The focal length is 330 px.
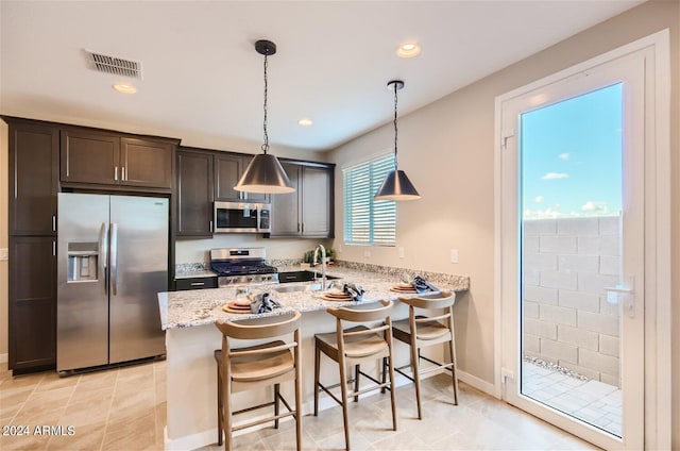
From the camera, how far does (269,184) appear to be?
7.51 ft

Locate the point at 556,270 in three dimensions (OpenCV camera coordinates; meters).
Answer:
(1.54, 0.32, 2.36)

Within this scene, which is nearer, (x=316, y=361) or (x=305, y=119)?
(x=316, y=361)

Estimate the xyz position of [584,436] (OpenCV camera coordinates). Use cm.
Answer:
(158, 136, 214)

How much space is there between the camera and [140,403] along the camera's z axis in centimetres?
270

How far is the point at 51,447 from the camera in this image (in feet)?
7.06

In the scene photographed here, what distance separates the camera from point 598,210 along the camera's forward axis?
211cm

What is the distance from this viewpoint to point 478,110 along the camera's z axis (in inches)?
113

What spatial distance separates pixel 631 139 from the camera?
194 centimetres

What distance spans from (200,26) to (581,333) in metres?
3.17

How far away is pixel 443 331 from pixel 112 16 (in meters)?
3.10

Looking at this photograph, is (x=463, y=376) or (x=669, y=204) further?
(x=463, y=376)

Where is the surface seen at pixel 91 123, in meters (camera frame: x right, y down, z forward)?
(-2.86, -1.17, 3.82)

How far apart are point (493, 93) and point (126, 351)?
4.28 m

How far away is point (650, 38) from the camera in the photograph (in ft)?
6.13

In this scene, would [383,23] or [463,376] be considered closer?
[383,23]

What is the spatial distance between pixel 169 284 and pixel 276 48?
279 centimetres

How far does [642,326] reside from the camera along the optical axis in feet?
6.19

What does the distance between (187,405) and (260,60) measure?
2432 mm

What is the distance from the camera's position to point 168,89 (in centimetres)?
297

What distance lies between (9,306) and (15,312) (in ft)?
0.28

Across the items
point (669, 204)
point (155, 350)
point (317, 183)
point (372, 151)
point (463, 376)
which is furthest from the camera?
point (317, 183)

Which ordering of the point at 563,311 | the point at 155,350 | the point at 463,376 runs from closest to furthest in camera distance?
the point at 563,311
the point at 463,376
the point at 155,350
